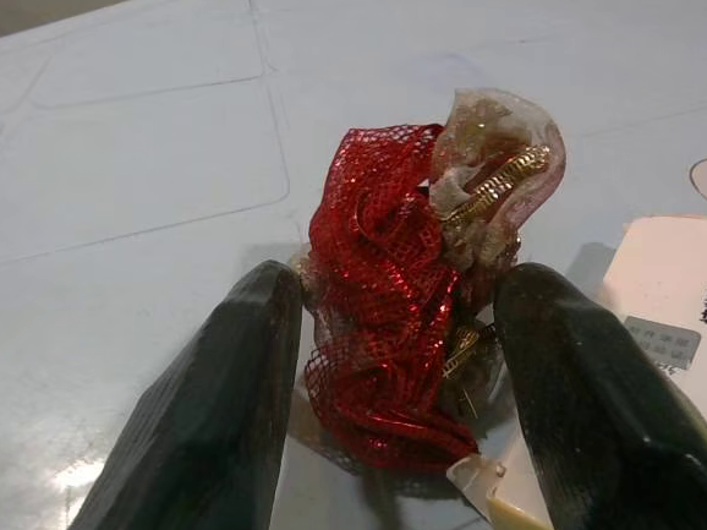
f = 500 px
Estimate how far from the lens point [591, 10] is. 32.3 centimetres or so.
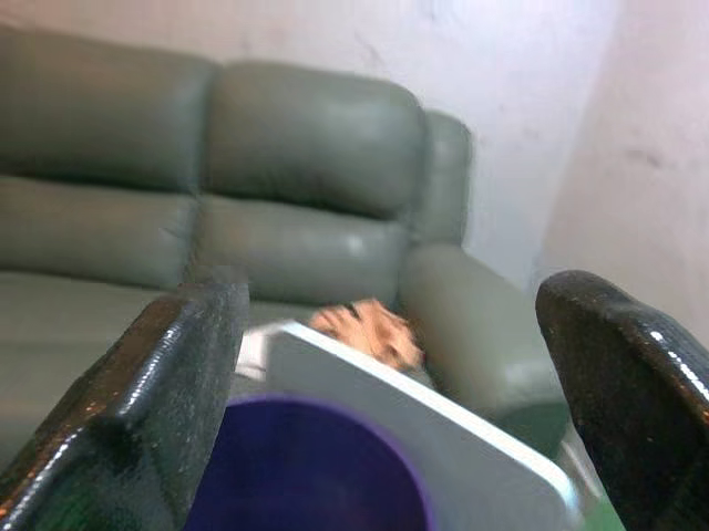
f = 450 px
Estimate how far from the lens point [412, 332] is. 94.8 centimetres or so.
